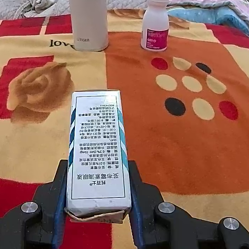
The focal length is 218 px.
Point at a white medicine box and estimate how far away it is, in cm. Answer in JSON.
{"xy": [97, 146], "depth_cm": 10.6}
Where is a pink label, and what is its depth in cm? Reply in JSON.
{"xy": [156, 40], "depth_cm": 36.1}
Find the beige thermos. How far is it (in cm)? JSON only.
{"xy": [87, 3], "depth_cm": 32.1}
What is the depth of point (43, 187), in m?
0.095
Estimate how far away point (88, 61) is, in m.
0.352
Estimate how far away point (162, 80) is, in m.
0.311
